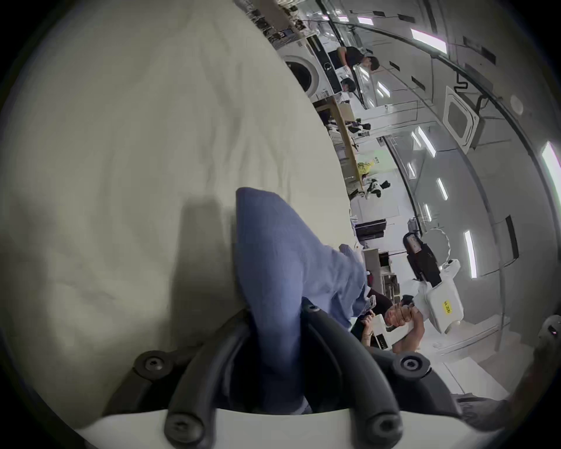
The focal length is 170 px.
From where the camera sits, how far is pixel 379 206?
14.917 feet

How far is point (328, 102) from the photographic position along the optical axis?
1230 millimetres

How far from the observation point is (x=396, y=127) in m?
5.019

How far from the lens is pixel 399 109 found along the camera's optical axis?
4389 millimetres

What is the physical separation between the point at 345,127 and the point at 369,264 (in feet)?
9.751

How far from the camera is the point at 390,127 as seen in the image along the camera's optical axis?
16.713 feet

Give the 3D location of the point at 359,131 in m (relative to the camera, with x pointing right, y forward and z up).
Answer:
(2.049, 3.604, 2.426)

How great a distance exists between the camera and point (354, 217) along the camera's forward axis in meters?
1.013

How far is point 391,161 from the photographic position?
4.308 metres

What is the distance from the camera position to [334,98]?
115.0 centimetres

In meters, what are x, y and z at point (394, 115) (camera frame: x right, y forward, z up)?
(4.494, 4.606, 4.294)

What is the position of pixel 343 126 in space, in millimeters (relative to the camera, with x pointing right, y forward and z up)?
(637, 1418, 996)

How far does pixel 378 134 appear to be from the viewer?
18.016 ft
